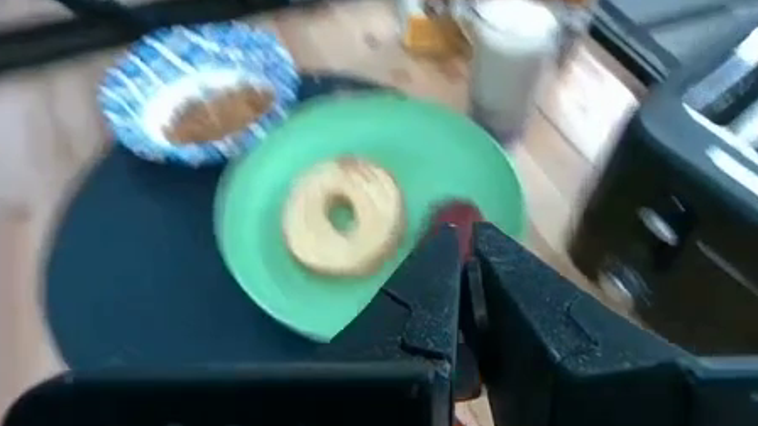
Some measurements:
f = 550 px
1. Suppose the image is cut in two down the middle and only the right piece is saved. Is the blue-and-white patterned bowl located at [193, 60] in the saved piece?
no
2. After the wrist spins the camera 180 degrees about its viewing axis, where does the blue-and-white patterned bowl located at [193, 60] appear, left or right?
right
